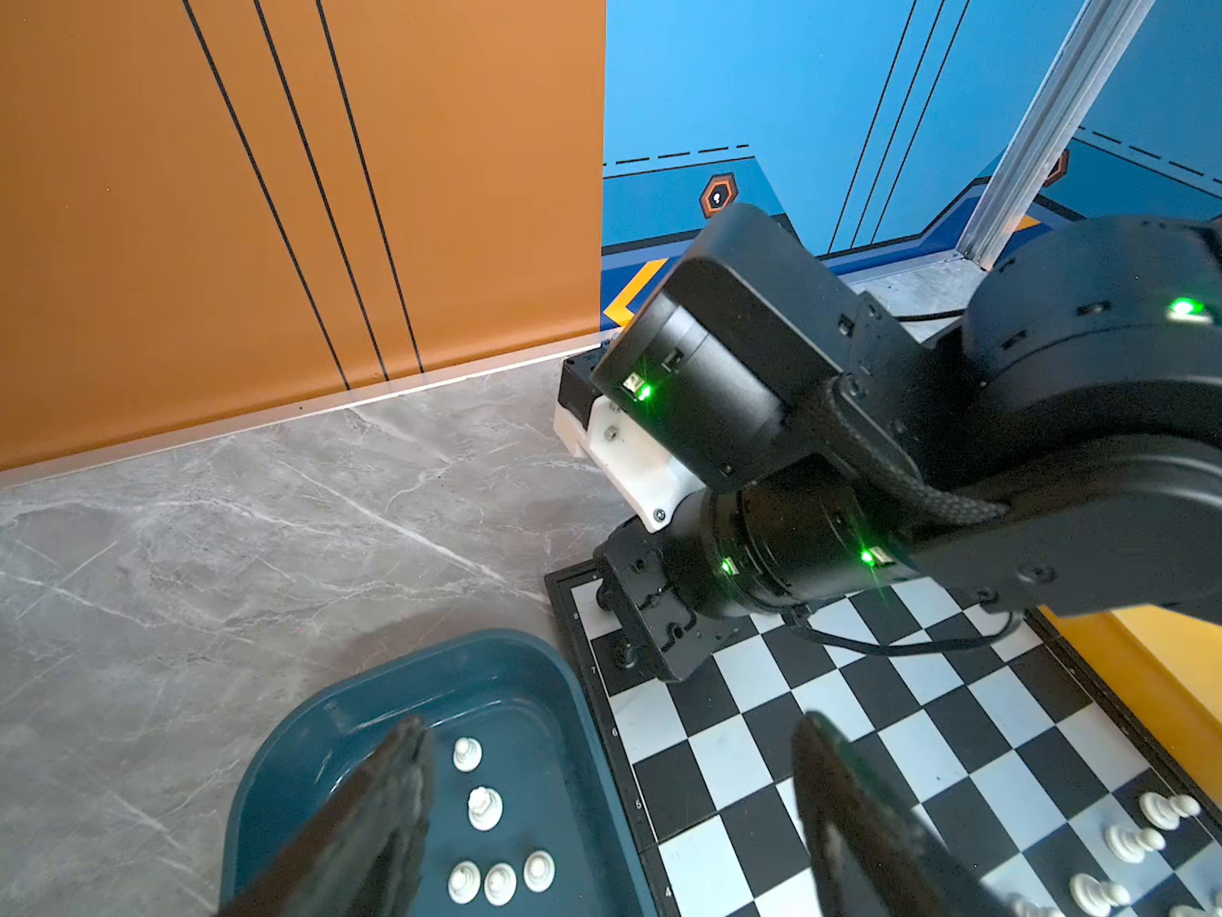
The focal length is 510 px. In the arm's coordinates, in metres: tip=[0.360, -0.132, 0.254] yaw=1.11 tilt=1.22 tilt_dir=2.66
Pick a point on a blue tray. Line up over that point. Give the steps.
Blue tray: at (492, 685)
Going straight down, the gripper lands at: (587, 891)
Error right in the picture ≈ -0.060 m
Error up in the picture ≈ 0.090 m
Picture right, in the arm's axes = (cos(yaw), sin(yaw)) = (cos(1.11), sin(1.11)) = (0.445, 0.896)
Picture up, in the arm's axes = (-sin(yaw), cos(yaw)) = (-0.896, 0.445)
Move = error right · picture right + error up · picture up = -0.060 · (0.445, 0.896) + 0.090 · (-0.896, 0.445) = (-0.107, -0.014) m
New position = tip + move = (0.360, -0.132) + (-0.107, -0.014) = (0.253, -0.146) m
Distance to move = √((-0.107)² + (-0.014)²) = 0.108 m
Lined up already (within 0.02 m)? 0.108 ≥ 0.02, so no
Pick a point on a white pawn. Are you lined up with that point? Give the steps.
White pawn: at (1164, 810)
Going straight down, the gripper lands at: (587, 891)
Error right in the picture ≈ 0.310 m
Error up in the picture ≈ 0.027 m
Picture right, in the arm's axes = (cos(yaw), sin(yaw)) = (cos(1.11), sin(1.11)) = (0.445, 0.896)
Picture up, in the arm's axes = (-sin(yaw), cos(yaw)) = (-0.896, 0.445)
Move = error right · picture right + error up · picture up = 0.310 · (0.445, 0.896) + 0.027 · (-0.896, 0.445) = (0.114, 0.290) m
New position = tip + move = (0.360, -0.132) + (0.114, 0.290) = (0.474, 0.158) m
Distance to move = √(0.114² + 0.290²) = 0.312 m
Lined up (within 0.02 m)? 0.312 ≥ 0.02, so no
